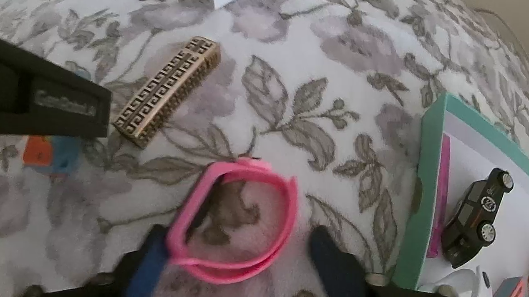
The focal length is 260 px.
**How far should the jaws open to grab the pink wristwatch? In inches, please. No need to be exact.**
About 2 in

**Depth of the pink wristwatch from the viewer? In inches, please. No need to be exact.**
About 5 in

